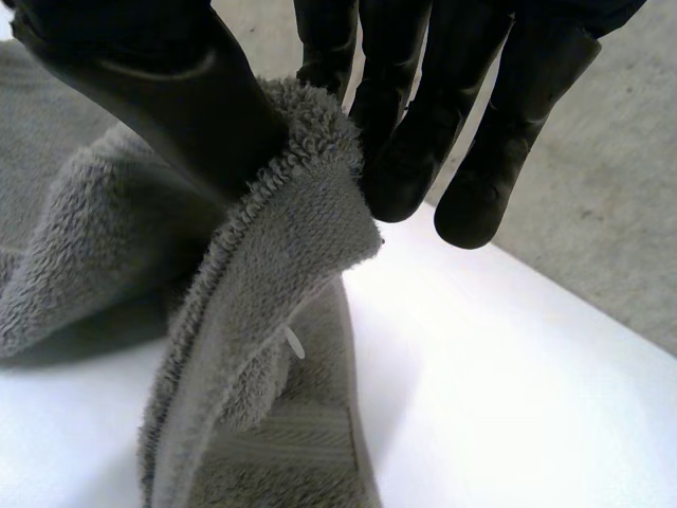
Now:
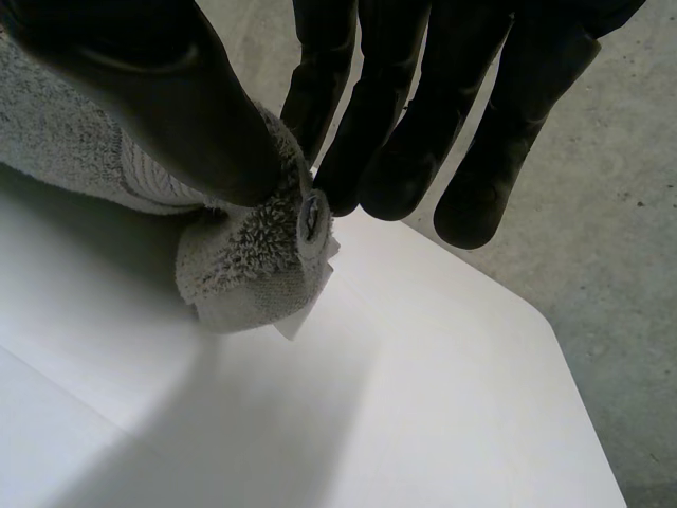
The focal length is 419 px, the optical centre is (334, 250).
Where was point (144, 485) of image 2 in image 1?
out of view
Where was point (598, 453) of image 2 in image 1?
out of view
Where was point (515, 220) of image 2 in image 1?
[657, 262]
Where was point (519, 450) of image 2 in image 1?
out of view
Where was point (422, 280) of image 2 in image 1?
[553, 328]
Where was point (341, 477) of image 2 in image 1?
out of view
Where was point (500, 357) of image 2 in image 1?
[657, 425]
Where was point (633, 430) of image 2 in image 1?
out of view
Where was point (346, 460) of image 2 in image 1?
out of view
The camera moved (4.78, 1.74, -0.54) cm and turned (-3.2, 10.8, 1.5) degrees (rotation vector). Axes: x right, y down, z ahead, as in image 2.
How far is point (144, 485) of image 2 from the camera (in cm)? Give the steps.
Same point in image 1: out of view, so can't triangulate
Depth by eye ≈ 17.4 cm
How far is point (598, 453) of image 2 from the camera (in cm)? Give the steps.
Same point in image 1: out of view, so can't triangulate
Depth by eye ≈ 39.6 cm
